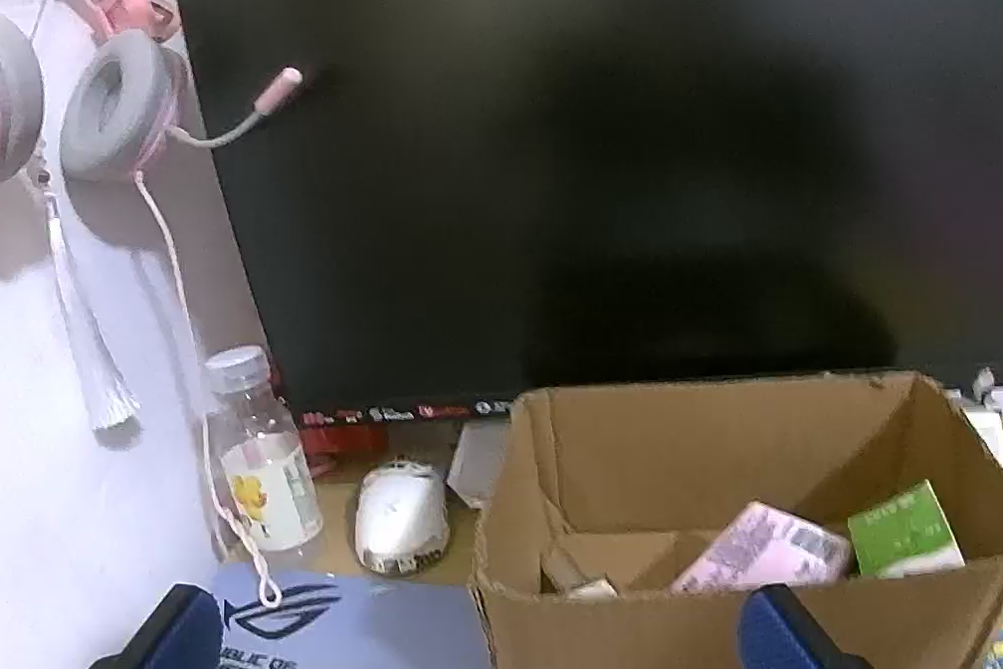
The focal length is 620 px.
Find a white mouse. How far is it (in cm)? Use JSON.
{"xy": [398, 532], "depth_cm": 38.0}
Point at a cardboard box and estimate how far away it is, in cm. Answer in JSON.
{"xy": [625, 482], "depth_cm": 34.6}
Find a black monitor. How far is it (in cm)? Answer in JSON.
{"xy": [686, 69], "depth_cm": 23.8}
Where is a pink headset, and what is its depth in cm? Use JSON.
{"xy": [127, 117], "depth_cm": 27.4}
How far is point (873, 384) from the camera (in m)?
0.287
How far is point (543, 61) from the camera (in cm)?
24.7
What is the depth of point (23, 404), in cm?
29.0
